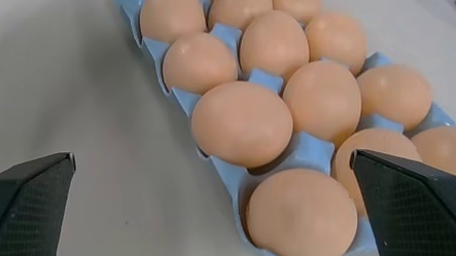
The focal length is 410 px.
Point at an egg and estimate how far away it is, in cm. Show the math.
Location: (240, 119)
Edge pixels: (193, 111), (290, 135)
Apparent size = sqrt((290 - 193)^2 + (135 - 111)^2) = 100 px
Real size ≈ 4.5 cm
Distance = focal length * real size / apparent size = 410 * 4.5 / 100 = 18.4 cm
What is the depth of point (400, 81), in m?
0.215
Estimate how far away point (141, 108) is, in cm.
23.9
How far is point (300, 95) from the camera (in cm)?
19.8
